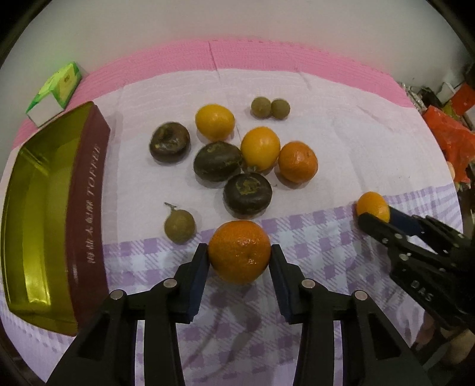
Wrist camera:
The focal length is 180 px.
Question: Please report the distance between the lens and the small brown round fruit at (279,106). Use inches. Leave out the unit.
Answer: 7.3

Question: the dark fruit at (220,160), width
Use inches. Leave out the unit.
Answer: 1.5

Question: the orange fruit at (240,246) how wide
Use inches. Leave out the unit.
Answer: 1.5

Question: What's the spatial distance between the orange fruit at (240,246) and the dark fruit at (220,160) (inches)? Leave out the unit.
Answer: 2.8

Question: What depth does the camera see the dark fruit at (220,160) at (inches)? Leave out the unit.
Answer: 5.5

